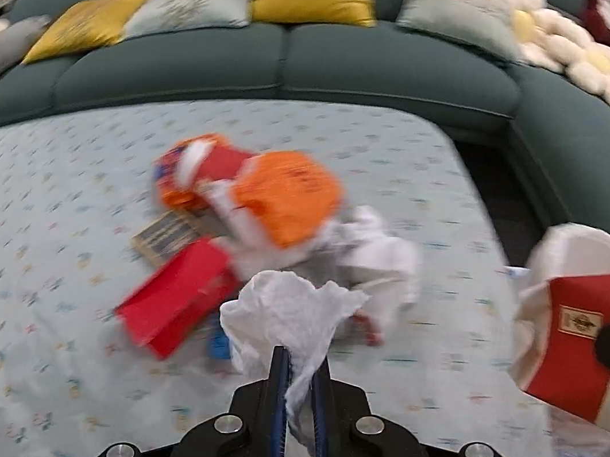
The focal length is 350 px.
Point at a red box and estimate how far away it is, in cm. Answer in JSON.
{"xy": [194, 283], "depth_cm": 23.3}
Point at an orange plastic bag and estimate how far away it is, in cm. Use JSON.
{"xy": [290, 192], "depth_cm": 26.3}
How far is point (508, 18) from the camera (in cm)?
86.7
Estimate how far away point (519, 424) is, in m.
0.220
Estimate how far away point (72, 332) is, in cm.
25.6
